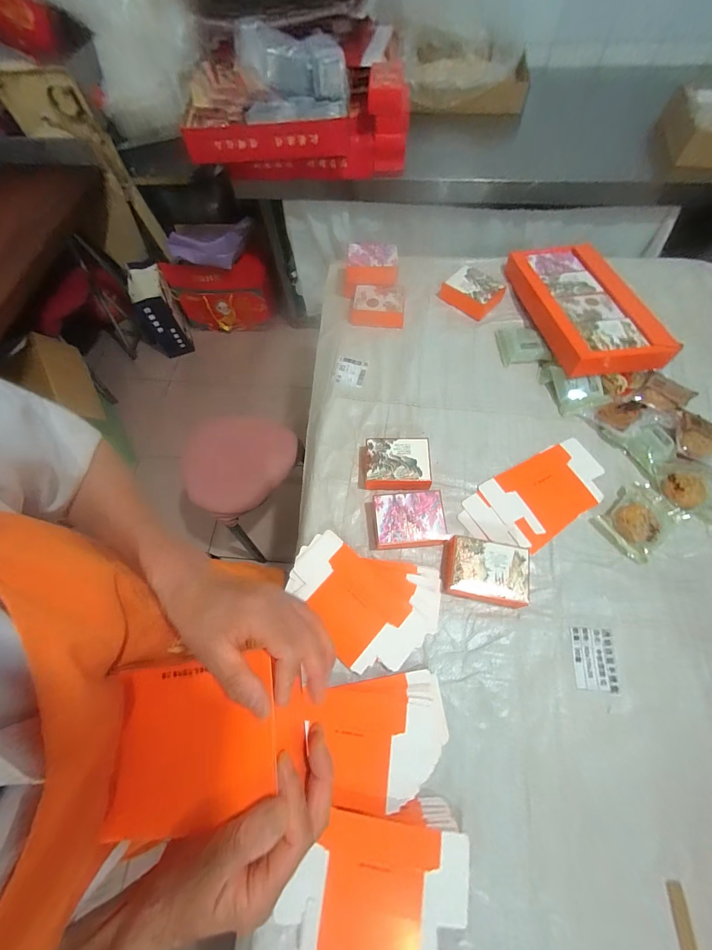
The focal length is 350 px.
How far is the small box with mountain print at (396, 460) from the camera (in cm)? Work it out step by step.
Endpoints: (362, 464), (430, 464)
Physical size ≈ 14.1 cm
Apparent size = 430 − 362 = 68 px
Depth = focal length × physical size ÷ apparent size = 350 × 14.1 ÷ 68 = 72.6 cm
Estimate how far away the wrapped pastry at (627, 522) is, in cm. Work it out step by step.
Endpoints: (614, 499), (659, 543)
Physical size ≈ 12.0 cm
Apparent size = √((659 − 614)² + (543 − 499)²) = 63 px
Depth = focal length × physical size ÷ apparent size = 350 × 12.0 ÷ 63 = 66.7 cm
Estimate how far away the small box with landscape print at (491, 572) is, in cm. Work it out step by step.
Endpoints: (441, 563), (529, 582)
Physical size ≈ 16.0 cm
Apparent size = √((529 − 441)² + (582 − 563)²) = 90 px
Depth = focal length × physical size ÷ apparent size = 350 × 16.0 ÷ 90 = 62.2 cm
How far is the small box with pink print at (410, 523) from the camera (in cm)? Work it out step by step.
Endpoints: (372, 523), (444, 516)
Physical size ≈ 14.0 cm
Apparent size = √((444 − 372)² + (523 − 516)²) = 72 px
Depth = focal length × physical size ÷ apparent size = 350 × 14.0 ÷ 72 = 68.1 cm
